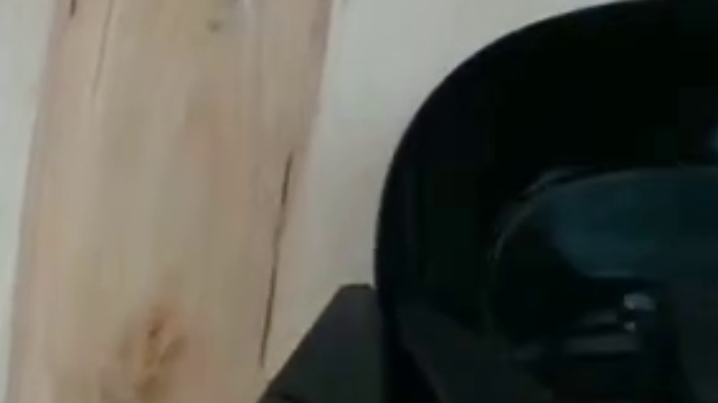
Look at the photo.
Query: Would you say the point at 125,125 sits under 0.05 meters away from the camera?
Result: No
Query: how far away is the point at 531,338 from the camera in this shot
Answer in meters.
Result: Approximately 0.119 meters
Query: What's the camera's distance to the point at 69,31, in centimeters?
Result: Approximately 12.3 centimeters
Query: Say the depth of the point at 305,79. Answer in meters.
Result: Approximately 0.125 meters
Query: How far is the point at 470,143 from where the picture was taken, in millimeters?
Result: Approximately 115 millimeters
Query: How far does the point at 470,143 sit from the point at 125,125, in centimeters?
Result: Approximately 5.2 centimeters
